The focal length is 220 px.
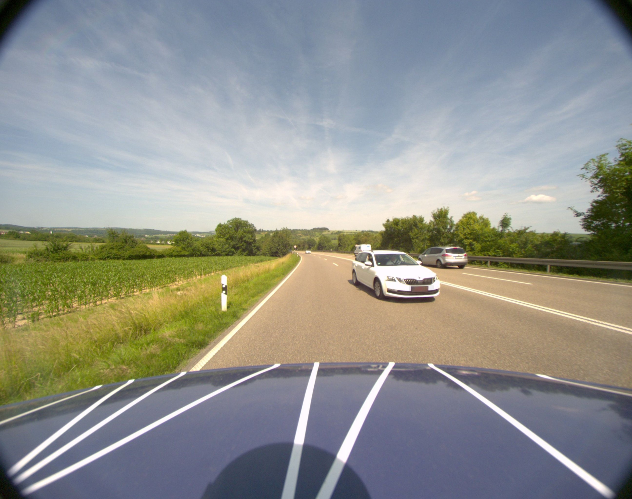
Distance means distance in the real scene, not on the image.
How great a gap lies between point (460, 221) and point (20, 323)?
33.4 metres

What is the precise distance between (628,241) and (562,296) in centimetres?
809

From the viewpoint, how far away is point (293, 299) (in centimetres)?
761

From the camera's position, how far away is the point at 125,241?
124 ft

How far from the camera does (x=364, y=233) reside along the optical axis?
64719mm

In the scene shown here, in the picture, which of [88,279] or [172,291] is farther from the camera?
[88,279]

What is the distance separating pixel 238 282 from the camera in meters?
10.5

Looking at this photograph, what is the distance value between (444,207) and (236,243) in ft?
168

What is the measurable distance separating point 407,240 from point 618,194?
86.5 feet

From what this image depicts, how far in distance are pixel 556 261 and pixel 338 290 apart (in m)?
14.7

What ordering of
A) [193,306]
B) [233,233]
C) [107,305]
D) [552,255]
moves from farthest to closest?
[233,233] → [552,255] → [107,305] → [193,306]

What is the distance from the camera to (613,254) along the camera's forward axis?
11274 mm

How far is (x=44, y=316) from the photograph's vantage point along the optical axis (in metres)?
7.73

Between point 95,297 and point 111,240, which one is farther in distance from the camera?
point 111,240

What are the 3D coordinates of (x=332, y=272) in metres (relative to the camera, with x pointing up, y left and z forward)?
(-1.45, -1.13, 15.95)

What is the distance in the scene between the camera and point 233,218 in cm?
6467

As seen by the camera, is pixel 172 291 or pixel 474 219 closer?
pixel 172 291

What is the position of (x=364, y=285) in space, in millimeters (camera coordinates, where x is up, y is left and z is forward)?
(-1172, -1686, 7859)

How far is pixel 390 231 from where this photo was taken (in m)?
40.9

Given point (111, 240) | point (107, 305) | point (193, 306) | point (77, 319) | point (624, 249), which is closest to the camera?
point (193, 306)

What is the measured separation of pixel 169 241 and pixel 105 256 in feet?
47.0

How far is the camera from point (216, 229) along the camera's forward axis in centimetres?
6326

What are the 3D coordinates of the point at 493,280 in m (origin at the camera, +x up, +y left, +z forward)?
(-1.39, -8.58, 10.80)
